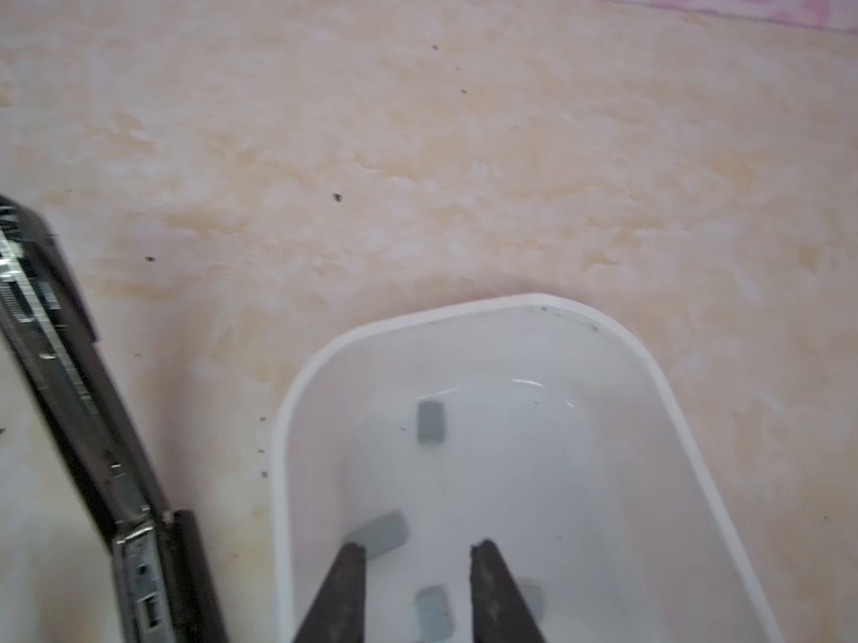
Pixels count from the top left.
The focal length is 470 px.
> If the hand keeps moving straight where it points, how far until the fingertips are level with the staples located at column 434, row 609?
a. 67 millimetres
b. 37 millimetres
a.
